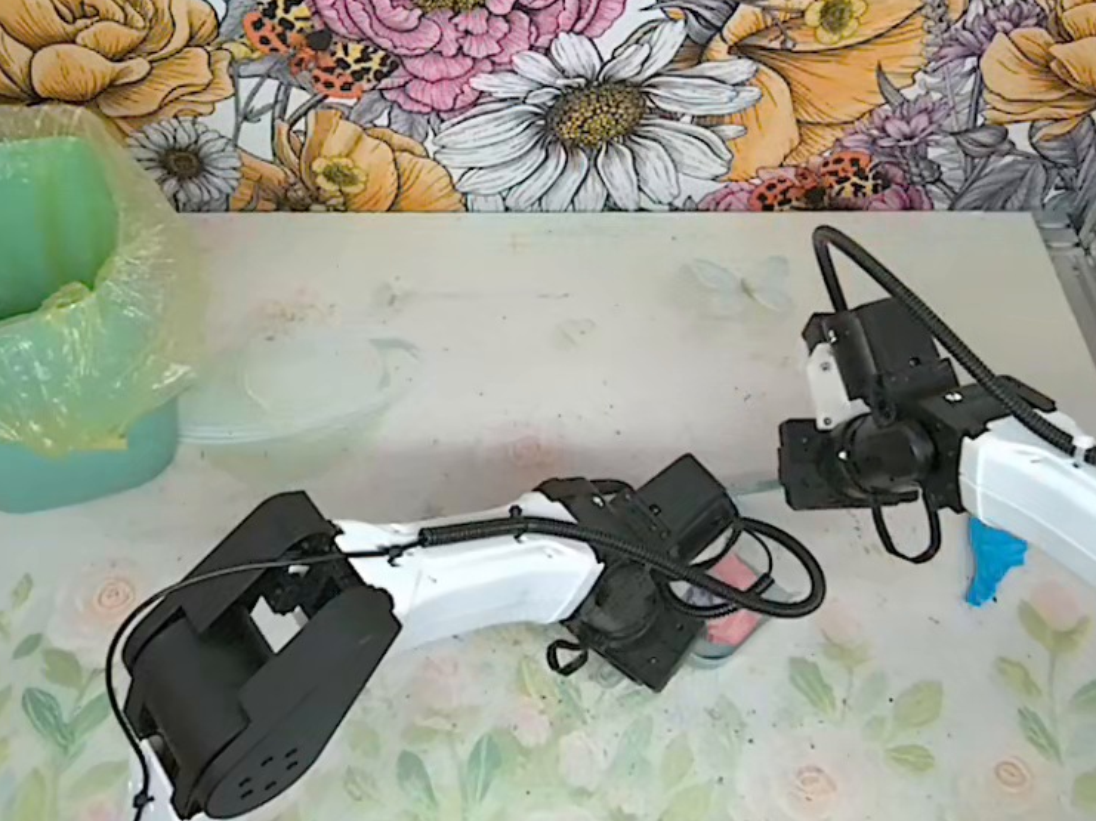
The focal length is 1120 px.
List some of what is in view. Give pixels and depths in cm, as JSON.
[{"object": "green bin with bag", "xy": [24, 280], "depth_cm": 100.0}]
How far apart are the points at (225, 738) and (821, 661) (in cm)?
57.7
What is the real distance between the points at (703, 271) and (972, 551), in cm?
38.6
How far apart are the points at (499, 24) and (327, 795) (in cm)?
69.4
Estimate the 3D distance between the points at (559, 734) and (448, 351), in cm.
39.2
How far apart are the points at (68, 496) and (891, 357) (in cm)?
71.3
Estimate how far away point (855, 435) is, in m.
0.777
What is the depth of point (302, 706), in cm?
49.4
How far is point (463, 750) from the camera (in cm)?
86.8
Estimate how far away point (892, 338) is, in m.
0.727
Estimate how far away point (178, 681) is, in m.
0.515
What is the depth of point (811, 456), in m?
0.832
